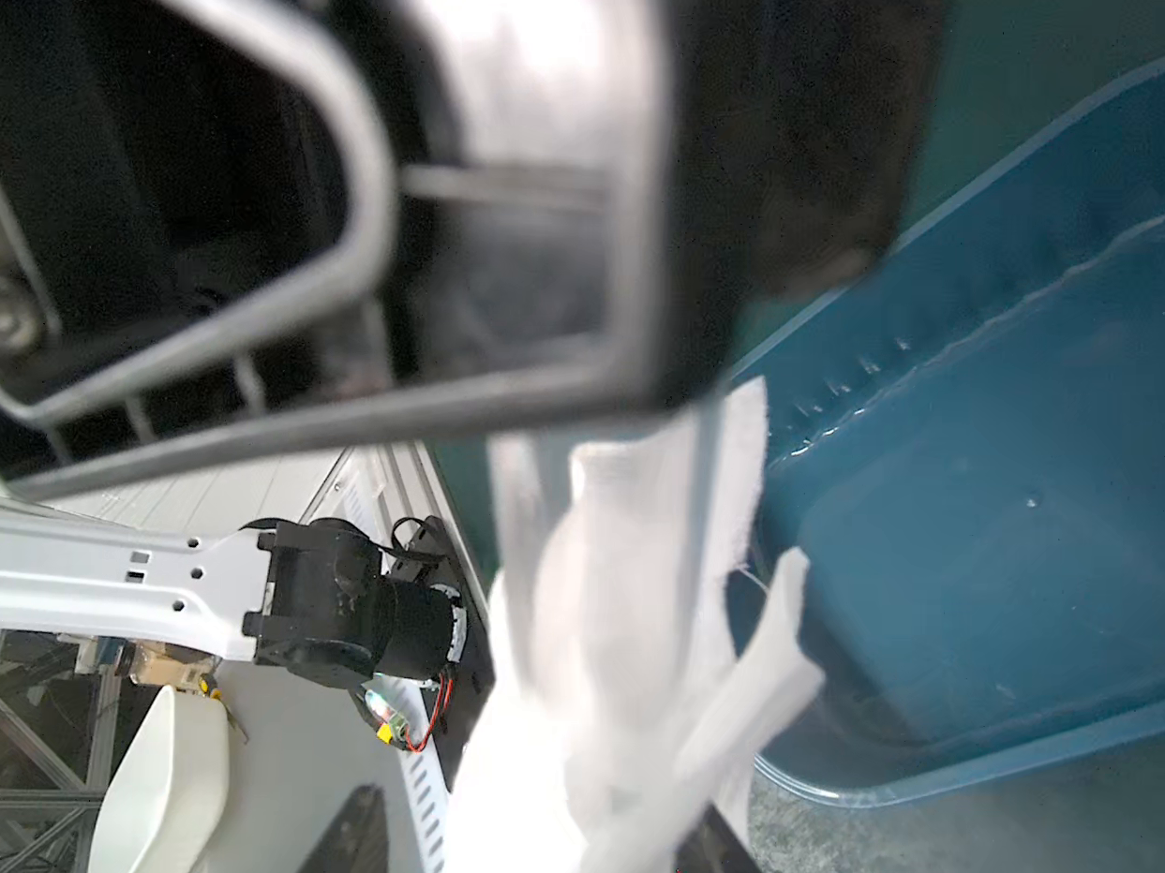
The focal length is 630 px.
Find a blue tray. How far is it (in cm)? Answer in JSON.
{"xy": [1082, 417], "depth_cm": 23.5}
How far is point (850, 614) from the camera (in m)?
0.273
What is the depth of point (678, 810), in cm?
8.0
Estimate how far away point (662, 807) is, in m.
0.080
